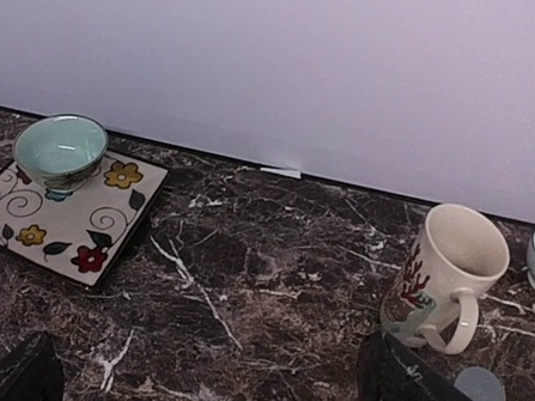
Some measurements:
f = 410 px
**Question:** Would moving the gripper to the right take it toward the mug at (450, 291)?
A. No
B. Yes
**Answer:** B

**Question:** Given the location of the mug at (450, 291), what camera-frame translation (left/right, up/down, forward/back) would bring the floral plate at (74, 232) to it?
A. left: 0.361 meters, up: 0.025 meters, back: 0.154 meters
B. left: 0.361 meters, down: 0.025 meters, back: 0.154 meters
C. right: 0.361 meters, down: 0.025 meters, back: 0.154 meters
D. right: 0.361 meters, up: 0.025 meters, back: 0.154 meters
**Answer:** C

